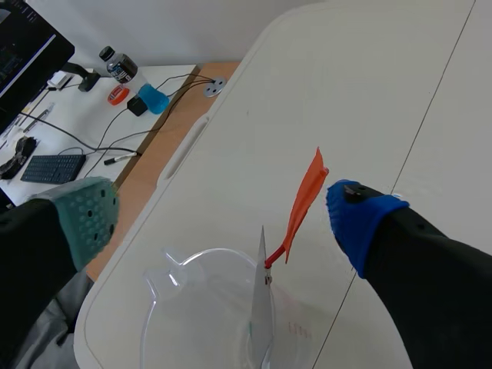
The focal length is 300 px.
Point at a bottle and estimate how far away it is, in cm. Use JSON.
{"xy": [120, 65], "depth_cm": 79.9}
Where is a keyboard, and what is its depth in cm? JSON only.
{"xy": [57, 169], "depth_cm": 107.0}
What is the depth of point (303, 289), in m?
0.245
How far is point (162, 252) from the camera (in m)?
0.338
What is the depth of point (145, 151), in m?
0.880
